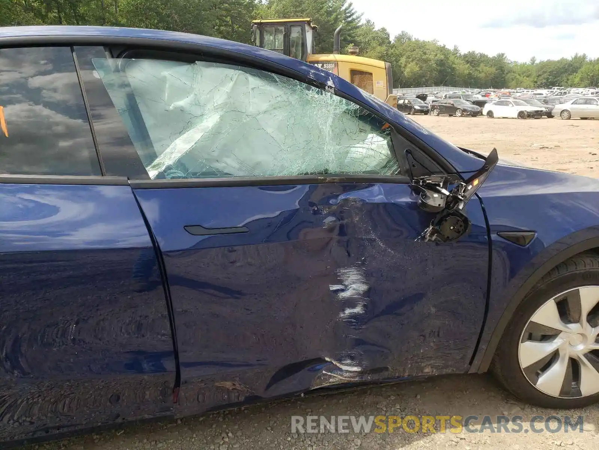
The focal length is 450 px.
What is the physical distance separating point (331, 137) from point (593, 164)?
9.52 metres

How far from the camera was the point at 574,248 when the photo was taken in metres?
1.99

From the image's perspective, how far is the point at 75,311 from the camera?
1548mm

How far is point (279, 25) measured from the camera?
10906 millimetres

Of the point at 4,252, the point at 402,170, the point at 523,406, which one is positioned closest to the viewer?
the point at 4,252

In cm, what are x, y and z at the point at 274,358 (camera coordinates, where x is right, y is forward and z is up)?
(-10, 179, -53)

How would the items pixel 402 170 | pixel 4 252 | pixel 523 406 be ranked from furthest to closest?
1. pixel 523 406
2. pixel 402 170
3. pixel 4 252

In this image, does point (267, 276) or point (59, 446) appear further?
point (59, 446)

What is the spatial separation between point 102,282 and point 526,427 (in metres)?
2.03

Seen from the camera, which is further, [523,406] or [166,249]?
[523,406]

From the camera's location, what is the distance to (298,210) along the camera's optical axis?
1724mm

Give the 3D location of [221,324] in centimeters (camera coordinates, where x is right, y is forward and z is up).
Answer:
(-29, 170, -37)

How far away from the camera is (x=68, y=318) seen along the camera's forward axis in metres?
1.55

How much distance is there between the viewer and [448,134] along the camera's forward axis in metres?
17.4

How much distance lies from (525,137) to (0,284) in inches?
673

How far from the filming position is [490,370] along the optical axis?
7.37 ft

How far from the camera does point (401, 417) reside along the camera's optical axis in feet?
7.28

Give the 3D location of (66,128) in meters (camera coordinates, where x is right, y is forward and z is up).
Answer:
(-0.84, 1.64, 0.35)

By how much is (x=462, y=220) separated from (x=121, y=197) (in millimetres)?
1315

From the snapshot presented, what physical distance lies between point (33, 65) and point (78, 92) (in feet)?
0.60

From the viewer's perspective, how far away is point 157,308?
5.28 feet

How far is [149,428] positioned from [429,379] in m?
1.47

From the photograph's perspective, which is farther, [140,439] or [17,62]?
[140,439]
